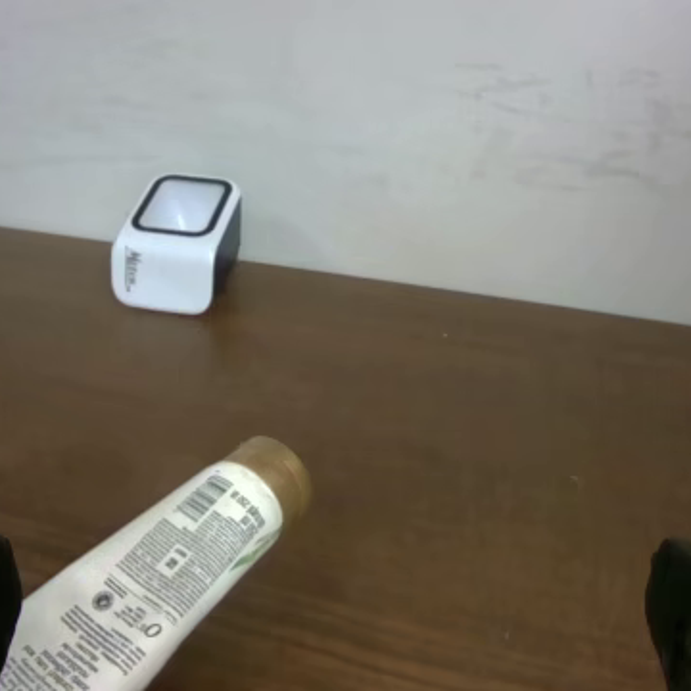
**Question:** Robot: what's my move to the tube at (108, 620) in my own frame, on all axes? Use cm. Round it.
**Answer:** left 8, then down 12, then forward 10

